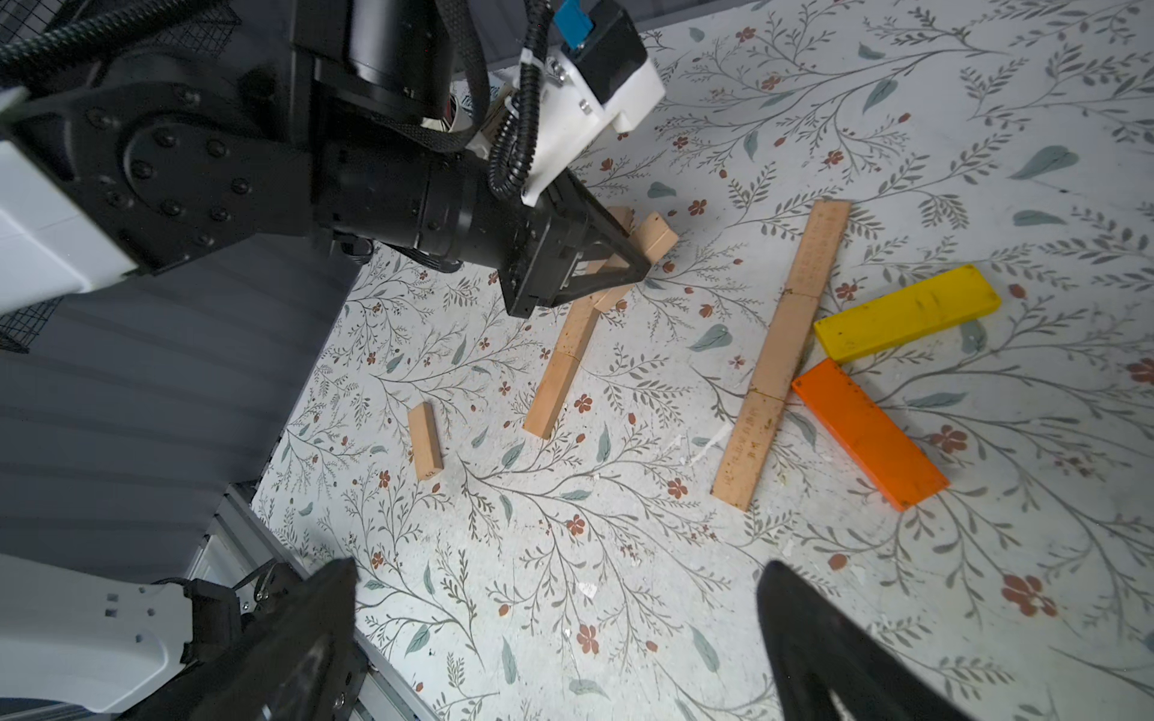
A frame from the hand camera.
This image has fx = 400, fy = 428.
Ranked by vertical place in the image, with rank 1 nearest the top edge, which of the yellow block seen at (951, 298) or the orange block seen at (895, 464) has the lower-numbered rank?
the yellow block

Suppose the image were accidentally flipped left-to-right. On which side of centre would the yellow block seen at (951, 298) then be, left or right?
left

